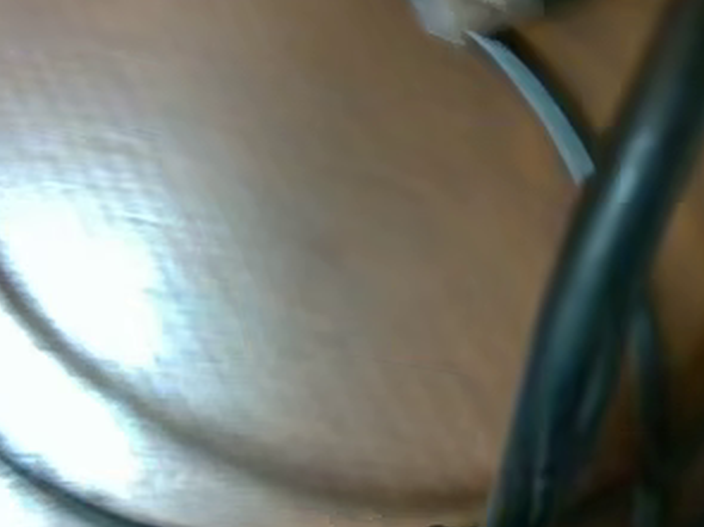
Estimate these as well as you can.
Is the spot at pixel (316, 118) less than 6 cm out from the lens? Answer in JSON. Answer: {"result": false}
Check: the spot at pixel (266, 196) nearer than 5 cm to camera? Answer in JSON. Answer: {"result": false}
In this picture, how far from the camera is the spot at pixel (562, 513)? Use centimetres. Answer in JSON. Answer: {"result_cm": 12}
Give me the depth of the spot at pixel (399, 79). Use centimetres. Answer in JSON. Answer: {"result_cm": 12}
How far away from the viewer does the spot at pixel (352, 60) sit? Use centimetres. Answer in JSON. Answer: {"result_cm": 12}
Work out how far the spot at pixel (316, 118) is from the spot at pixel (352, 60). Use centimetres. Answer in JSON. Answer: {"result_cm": 1}
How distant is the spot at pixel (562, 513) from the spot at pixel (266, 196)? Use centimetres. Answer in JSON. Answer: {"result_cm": 7}
